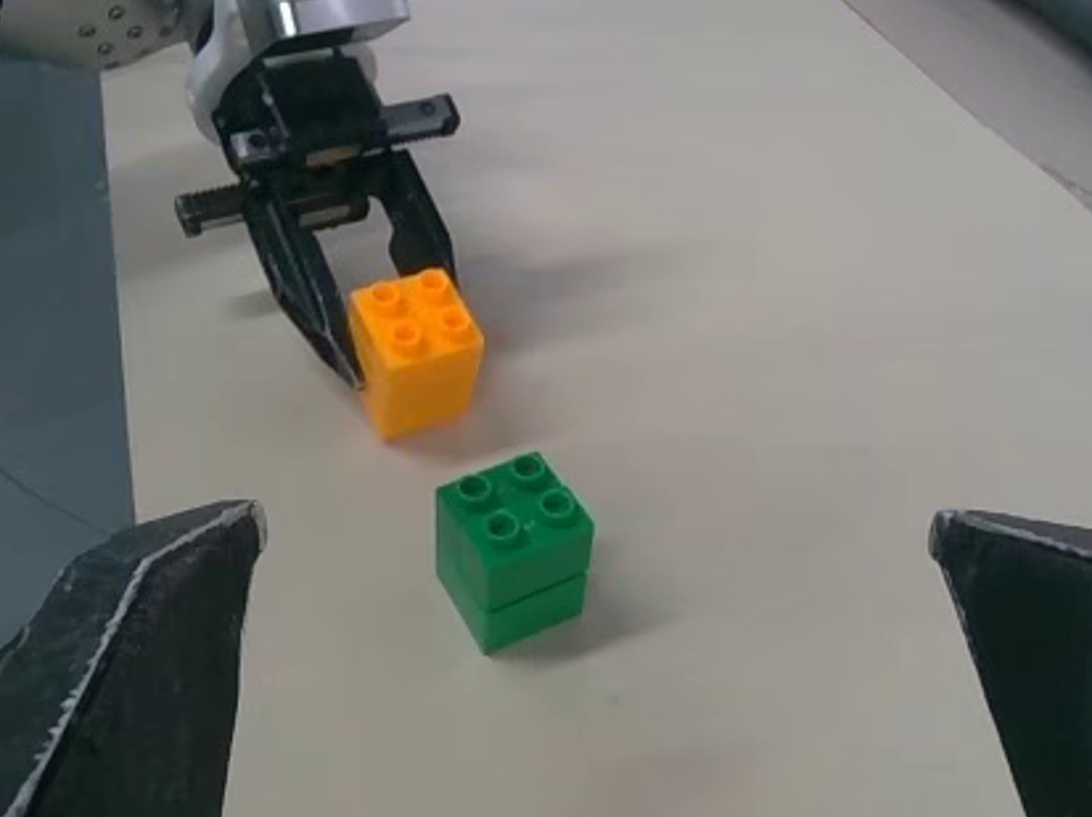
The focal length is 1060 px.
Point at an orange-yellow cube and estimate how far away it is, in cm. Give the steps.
Position in the image: (413, 329)
Edge pixels: (400, 277), (436, 423)
Size in the image = √((436 − 400)² + (423 − 277)²) = 150 px
True size ≈ 4.6 cm
Distance = focal length × true size ÷ size in the image = 1060 × 4.6 ÷ 150 = 32.5 cm
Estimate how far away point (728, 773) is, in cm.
25.7
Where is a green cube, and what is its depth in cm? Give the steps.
Position in the image: (514, 535)
Edge pixels: (487, 470), (536, 593)
Size in the image = √((536 − 487)² + (593 − 470)²) = 132 px
True size ≈ 3.3 cm
Distance = focal length × true size ÷ size in the image = 1060 × 3.3 ÷ 132 = 26.5 cm
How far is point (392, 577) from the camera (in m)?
0.292
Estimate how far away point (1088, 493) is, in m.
0.328
